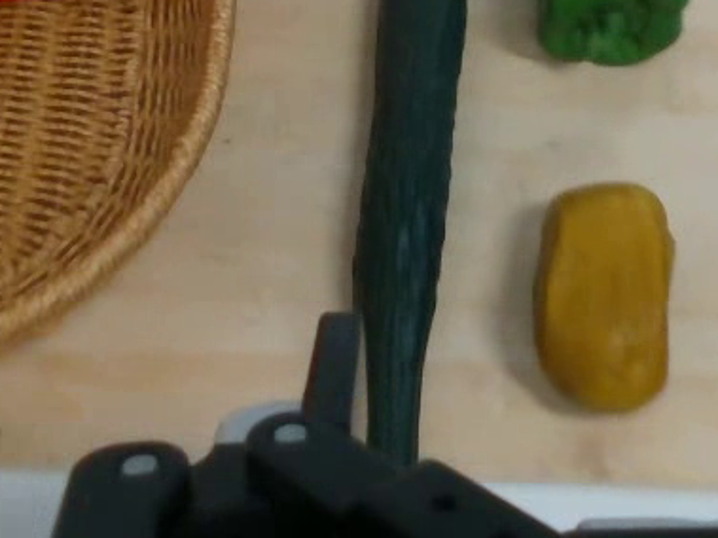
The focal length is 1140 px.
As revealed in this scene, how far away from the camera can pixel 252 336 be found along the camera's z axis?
0.475 metres

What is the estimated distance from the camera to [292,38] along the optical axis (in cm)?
52.8

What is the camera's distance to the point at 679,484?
46.0 centimetres

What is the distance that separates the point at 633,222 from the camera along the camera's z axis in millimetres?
447

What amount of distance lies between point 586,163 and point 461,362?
11.1 cm

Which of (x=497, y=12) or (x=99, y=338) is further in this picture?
(x=497, y=12)

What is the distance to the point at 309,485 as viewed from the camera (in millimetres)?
128

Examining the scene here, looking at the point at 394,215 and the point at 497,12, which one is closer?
the point at 394,215

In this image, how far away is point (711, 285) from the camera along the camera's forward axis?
49.1 centimetres

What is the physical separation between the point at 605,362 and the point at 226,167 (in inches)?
7.25

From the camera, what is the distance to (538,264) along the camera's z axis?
469 millimetres

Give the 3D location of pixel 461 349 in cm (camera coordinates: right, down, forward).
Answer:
(4.2, 3.3, 47.5)

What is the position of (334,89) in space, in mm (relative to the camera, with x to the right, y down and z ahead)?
(-11, -82, 518)

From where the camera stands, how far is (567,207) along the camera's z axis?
1.497 feet

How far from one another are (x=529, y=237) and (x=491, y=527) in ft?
1.283

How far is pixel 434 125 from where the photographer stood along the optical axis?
0.479 meters

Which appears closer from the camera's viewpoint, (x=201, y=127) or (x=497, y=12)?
(x=201, y=127)

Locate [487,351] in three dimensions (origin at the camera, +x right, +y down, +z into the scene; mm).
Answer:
(53, 34, 475)

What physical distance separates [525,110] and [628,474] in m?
0.168

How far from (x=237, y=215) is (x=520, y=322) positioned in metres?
0.129

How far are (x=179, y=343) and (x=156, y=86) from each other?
0.382 feet
